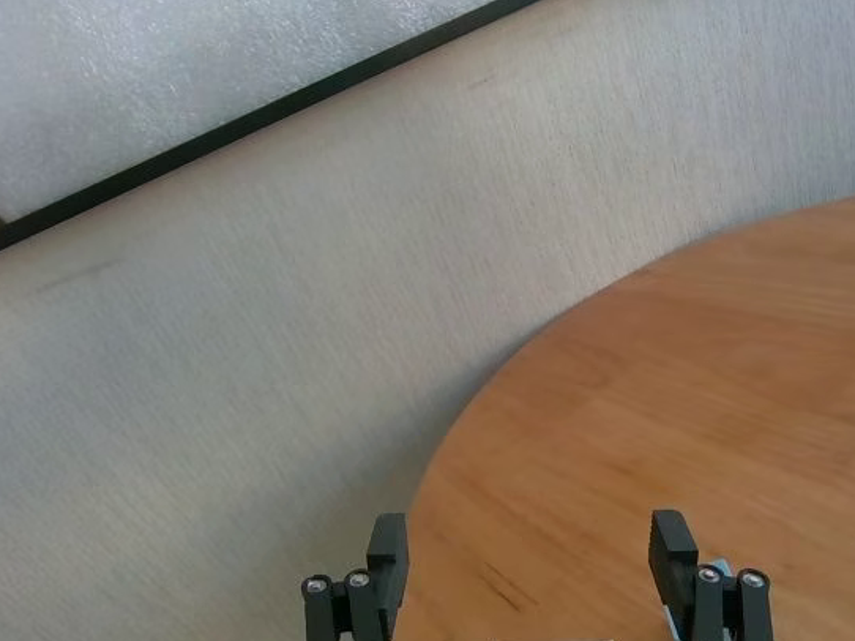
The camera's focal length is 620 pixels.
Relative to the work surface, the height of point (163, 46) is 303 mm.
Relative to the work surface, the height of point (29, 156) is 280 mm.
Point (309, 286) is 126 mm above the work surface.
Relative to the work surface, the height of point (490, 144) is 159 mm.
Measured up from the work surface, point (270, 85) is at 260 mm.
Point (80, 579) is 0 mm above the work surface.
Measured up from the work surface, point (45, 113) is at 296 mm.
